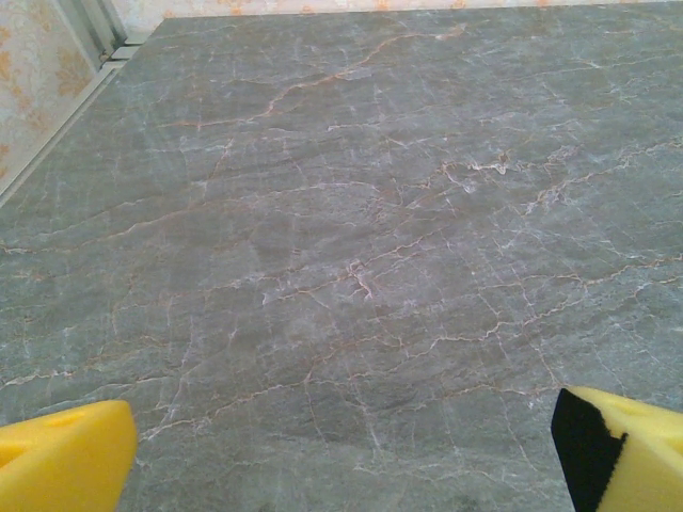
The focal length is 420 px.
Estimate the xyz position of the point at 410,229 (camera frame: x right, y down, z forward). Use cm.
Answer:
(3.8, -1.4, 21.6)

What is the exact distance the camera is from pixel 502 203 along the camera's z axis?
0.22 meters

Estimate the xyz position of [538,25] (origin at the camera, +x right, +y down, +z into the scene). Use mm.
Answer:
(166, -190, 341)

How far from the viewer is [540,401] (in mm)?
158

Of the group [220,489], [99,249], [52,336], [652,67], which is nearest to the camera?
[220,489]

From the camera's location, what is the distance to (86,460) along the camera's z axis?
81 mm

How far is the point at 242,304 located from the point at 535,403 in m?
0.13

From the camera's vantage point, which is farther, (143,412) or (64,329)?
(64,329)

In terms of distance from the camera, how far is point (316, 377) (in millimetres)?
171

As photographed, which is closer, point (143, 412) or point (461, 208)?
point (143, 412)

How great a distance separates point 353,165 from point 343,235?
5.5cm

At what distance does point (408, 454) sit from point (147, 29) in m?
0.48

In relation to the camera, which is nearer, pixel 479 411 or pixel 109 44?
pixel 479 411

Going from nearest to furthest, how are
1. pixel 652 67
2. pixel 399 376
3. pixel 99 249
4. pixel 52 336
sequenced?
pixel 399 376
pixel 52 336
pixel 99 249
pixel 652 67

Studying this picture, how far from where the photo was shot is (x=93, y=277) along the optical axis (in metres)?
0.21

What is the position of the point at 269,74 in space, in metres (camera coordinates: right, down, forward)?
(-0.053, -0.144, 0.329)

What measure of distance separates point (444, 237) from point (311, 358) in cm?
9.0

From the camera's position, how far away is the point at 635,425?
7.5 cm

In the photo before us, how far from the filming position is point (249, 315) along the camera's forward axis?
0.632ft

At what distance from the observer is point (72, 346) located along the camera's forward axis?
19.0cm

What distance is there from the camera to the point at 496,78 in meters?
0.30

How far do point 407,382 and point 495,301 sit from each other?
2.19 inches

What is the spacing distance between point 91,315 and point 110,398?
4.8 centimetres
